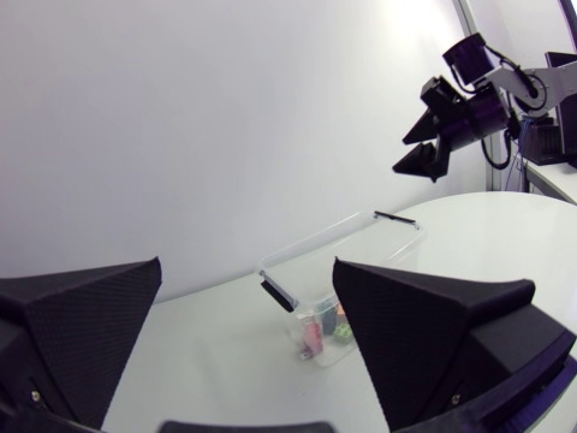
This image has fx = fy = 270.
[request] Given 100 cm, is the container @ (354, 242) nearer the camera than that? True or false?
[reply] true
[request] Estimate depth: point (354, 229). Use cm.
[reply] 58.9 cm, roughly.
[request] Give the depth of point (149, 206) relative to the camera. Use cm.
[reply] Maybe 65.8 cm.
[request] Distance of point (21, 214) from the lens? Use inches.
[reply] About 19.8 in.
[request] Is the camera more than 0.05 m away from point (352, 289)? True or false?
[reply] true
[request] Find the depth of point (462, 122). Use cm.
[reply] About 29.2 cm.
